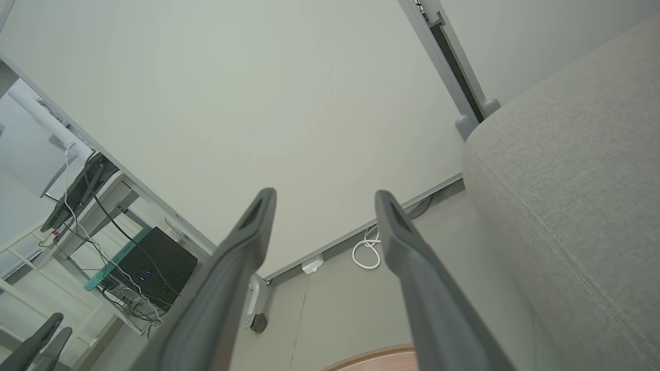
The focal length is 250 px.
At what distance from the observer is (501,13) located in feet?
1.825

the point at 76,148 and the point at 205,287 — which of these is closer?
the point at 205,287

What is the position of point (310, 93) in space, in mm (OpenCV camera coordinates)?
(-46, -248, 680)

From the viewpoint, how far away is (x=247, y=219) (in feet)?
0.293

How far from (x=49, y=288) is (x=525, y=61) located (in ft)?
11.544

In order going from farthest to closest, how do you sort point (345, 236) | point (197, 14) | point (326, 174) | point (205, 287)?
point (345, 236), point (326, 174), point (197, 14), point (205, 287)

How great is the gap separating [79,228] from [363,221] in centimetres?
135.4

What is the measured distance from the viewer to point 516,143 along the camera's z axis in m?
0.320

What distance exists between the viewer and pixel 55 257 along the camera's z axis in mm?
1346

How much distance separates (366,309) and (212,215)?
616 millimetres

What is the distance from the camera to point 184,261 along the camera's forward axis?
207.7cm

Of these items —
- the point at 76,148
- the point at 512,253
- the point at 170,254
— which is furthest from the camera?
the point at 170,254

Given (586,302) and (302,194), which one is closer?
(586,302)

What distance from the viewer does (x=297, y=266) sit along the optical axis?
1114 millimetres

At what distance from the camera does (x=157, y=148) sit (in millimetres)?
795

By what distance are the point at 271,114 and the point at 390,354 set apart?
632 millimetres

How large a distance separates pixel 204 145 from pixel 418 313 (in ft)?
2.735

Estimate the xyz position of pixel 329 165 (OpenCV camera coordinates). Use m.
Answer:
(0.006, -0.060, 0.783)

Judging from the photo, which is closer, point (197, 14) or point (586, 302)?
point (586, 302)

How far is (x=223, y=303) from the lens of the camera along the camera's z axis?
63mm

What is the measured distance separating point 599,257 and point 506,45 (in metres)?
0.608

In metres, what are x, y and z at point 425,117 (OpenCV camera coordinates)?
(0.271, -0.185, 0.693)

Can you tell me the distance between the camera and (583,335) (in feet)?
0.602
